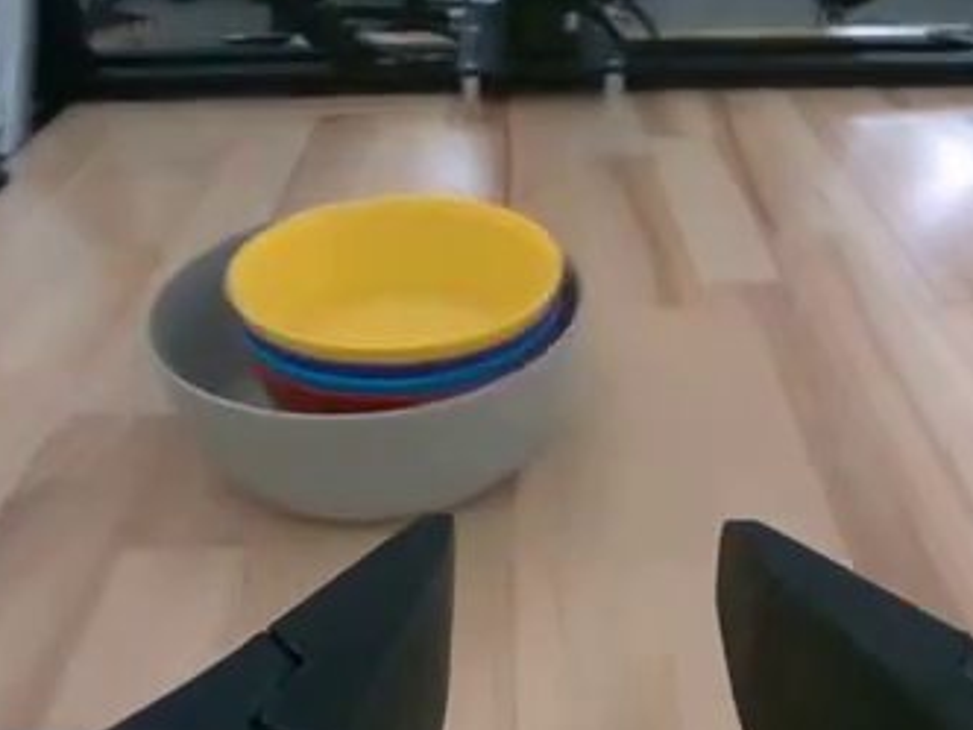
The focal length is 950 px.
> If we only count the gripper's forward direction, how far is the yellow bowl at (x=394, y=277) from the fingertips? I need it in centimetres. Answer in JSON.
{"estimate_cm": 28.0}
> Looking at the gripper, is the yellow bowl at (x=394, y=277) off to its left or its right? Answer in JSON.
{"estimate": "left"}
